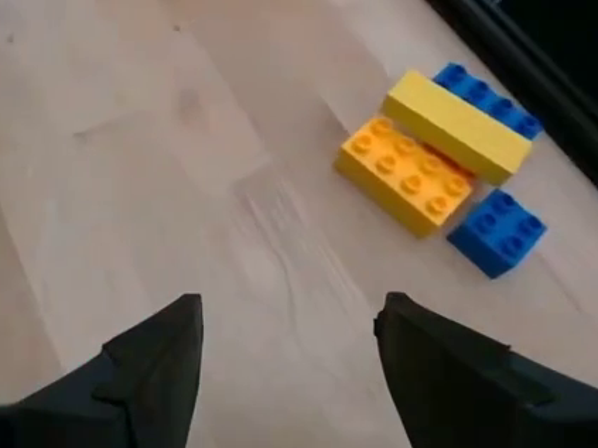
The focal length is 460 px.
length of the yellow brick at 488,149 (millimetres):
71
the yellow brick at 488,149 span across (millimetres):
27
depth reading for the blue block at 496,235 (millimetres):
223
